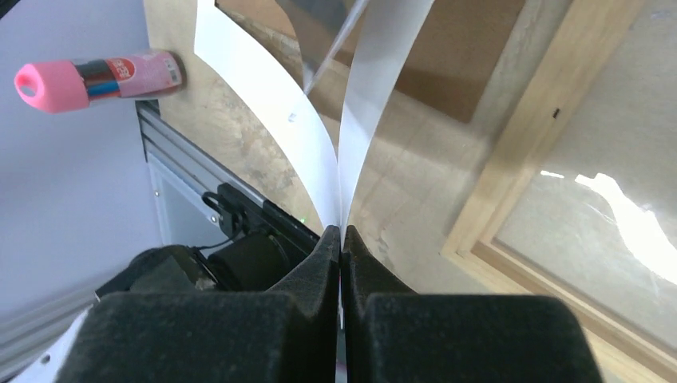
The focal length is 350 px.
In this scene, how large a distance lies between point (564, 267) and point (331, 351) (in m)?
0.171

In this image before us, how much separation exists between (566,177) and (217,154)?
1.085 feet

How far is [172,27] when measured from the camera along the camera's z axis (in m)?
0.347

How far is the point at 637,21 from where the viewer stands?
0.430 feet

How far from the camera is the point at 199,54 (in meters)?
0.332

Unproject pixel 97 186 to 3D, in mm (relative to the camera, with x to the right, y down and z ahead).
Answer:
(-348, -16, 483)

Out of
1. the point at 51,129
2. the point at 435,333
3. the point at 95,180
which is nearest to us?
the point at 435,333

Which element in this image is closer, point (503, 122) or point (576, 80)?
point (576, 80)

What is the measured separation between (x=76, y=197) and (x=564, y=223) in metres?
0.561

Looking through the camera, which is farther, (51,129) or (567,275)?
(51,129)

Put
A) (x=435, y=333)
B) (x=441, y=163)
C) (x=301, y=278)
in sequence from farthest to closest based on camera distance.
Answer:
(x=441, y=163) → (x=301, y=278) → (x=435, y=333)

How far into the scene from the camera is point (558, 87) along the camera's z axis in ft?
0.475

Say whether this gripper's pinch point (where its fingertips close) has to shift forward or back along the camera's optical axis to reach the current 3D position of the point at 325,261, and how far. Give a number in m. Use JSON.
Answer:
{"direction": "back", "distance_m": 0.049}

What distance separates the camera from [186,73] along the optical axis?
1.189ft

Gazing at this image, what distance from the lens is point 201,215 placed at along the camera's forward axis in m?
0.461

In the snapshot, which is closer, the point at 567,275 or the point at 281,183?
the point at 567,275

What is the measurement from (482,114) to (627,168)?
68 millimetres

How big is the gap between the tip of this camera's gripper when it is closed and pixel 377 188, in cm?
10.5

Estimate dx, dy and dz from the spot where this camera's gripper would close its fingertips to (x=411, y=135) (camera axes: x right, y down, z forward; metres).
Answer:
(0.043, -0.054, 0.065)

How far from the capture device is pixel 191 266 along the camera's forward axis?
0.878ft

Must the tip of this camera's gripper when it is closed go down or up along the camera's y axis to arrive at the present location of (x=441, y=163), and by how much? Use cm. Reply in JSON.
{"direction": "up", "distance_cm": 3.6}

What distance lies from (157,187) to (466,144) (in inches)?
19.10

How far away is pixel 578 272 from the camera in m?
0.179

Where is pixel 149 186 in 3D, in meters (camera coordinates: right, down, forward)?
(-0.310, -0.018, 0.547)

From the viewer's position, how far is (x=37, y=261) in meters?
0.470

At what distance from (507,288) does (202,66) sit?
327 mm

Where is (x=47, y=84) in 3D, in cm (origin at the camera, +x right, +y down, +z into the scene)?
(-24.3, -9.2, 28.0)
